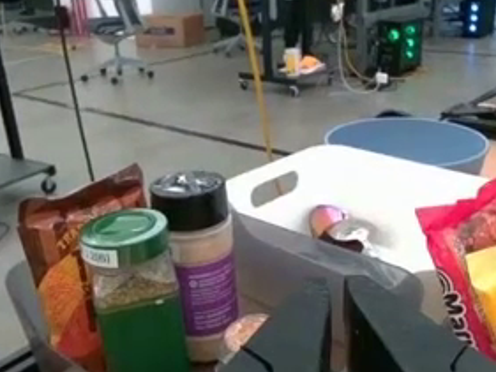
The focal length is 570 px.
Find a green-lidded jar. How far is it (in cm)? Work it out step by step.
Location: (126, 256)
Edge pixels: (97, 317), (179, 303)
Span in pixels = sqrt((179 - 97)^2 + (317 - 303)^2) = 83 px
Actual span ≈ 4.1 cm
Depth = focal length * actual span / span in pixels = 570 * 4.1 / 83 = 28.2 cm
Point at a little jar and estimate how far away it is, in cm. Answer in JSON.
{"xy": [189, 191], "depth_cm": 31.9}
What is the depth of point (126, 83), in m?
5.008
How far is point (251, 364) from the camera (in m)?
0.070
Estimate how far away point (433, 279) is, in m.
0.294
